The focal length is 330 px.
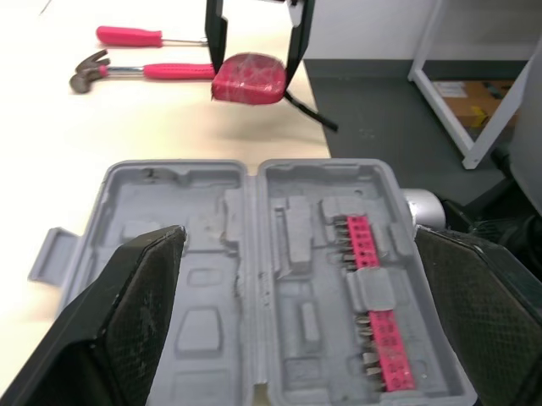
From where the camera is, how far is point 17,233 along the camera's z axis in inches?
10.34

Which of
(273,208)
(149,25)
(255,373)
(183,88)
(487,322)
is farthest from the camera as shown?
(149,25)

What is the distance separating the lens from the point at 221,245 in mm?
255

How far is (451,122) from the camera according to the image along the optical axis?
4.647 feet

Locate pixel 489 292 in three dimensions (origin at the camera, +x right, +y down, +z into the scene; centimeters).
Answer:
(4.4, 1.8, 6.8)

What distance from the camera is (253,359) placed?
0.193 meters

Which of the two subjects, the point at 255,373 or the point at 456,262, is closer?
the point at 456,262

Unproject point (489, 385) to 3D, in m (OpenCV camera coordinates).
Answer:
(0.044, 0.037, 0.068)

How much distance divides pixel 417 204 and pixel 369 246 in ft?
0.451

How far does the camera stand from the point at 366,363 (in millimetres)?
203

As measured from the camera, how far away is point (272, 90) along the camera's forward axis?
0.894ft

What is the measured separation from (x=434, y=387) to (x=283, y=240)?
0.135 m

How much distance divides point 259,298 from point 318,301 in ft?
0.149

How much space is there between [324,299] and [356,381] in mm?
55

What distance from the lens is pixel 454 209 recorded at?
34.7 centimetres

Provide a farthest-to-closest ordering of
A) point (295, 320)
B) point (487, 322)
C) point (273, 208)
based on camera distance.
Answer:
1. point (273, 208)
2. point (295, 320)
3. point (487, 322)

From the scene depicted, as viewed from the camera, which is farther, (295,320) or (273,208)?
(273,208)

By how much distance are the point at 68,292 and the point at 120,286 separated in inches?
7.31

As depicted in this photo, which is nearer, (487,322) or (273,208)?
(487,322)

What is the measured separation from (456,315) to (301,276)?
0.169 meters

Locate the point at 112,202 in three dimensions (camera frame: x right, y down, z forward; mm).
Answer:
(-132, -1, 274)

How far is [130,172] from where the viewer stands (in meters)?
0.287

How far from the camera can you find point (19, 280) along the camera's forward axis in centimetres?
23.9
